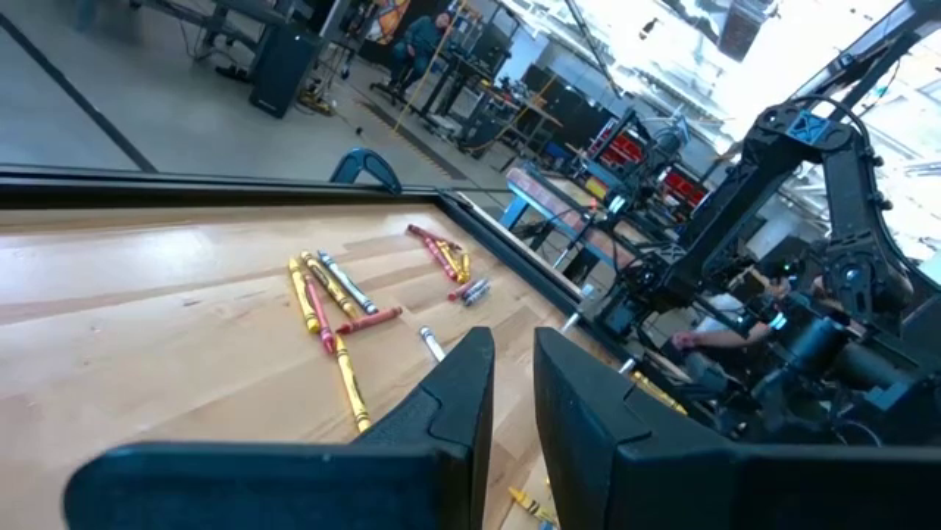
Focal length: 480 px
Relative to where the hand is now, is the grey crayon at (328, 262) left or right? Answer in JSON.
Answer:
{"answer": "left"}
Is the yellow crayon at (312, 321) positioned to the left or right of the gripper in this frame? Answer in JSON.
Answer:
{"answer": "left"}
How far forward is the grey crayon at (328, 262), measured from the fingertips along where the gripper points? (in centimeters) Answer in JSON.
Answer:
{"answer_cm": 33.6}
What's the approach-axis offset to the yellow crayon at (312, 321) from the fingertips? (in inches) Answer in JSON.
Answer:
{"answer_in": 9.6}
